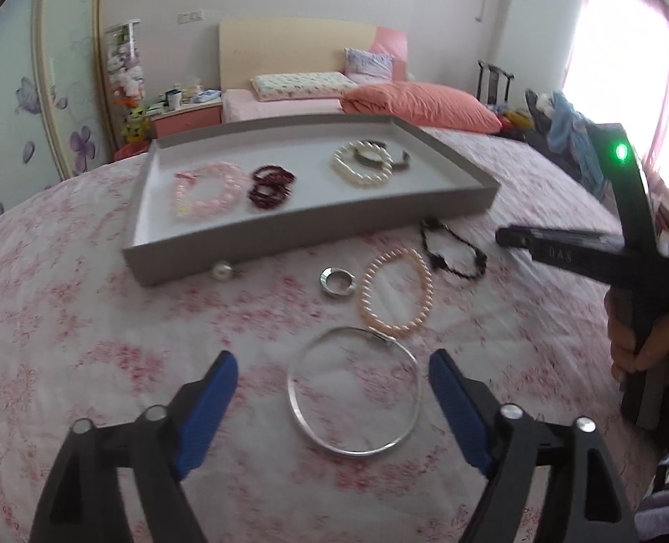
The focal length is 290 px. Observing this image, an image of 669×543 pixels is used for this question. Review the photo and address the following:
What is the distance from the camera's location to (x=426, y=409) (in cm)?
13.2

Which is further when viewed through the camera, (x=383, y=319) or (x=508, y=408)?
(x=383, y=319)

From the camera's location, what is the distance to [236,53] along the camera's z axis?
1.482 metres

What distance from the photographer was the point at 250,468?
0.341 ft

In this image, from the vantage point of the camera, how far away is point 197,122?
151.6 centimetres

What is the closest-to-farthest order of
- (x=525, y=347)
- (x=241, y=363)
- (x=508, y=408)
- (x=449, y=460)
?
1. (x=508, y=408)
2. (x=449, y=460)
3. (x=241, y=363)
4. (x=525, y=347)

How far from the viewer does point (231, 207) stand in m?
0.229

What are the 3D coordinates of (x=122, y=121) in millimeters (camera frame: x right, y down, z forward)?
(-1469, -1061, 1393)

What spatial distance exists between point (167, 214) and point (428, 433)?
252mm

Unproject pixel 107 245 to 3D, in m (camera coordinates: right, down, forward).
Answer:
(-0.195, -0.024, 0.191)

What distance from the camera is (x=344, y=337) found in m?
0.158

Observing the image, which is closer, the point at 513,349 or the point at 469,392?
the point at 469,392

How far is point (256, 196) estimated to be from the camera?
233mm

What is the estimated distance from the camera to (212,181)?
25.7 centimetres

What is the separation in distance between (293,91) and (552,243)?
1773 mm

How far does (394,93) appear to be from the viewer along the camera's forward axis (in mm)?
1082

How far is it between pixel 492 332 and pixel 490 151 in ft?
1.365

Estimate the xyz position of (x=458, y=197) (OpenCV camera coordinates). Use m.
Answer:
(0.108, -0.065, 0.230)

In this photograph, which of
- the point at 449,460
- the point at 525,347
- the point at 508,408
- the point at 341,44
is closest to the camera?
the point at 508,408

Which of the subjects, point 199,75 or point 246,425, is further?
point 199,75

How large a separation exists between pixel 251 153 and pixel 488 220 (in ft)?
0.879

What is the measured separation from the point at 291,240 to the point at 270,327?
6.3 centimetres

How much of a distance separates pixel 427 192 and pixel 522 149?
0.521 m
